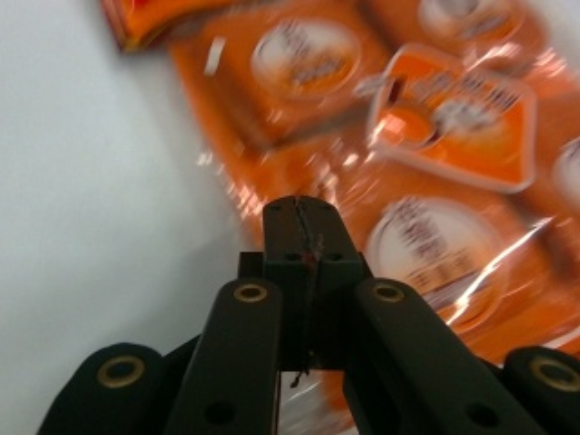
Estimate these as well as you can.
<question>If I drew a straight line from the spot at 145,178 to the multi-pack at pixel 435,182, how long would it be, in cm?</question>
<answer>9.3</answer>
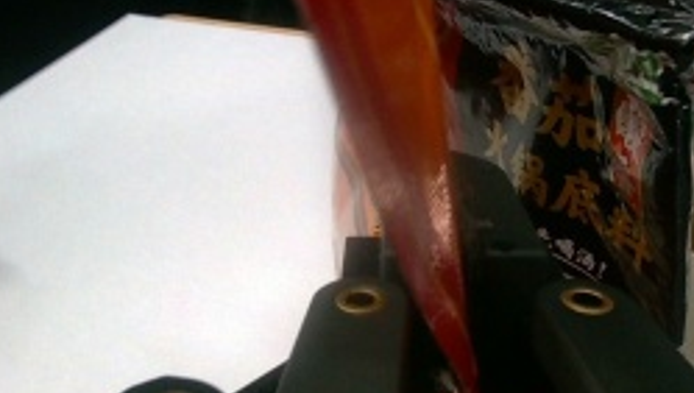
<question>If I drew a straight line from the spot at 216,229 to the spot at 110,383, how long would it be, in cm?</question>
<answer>11.8</answer>
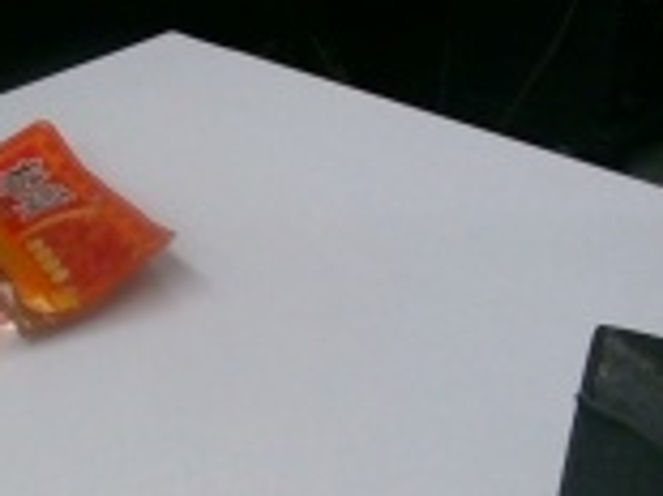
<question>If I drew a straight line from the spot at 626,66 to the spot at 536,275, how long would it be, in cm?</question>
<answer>144.9</answer>
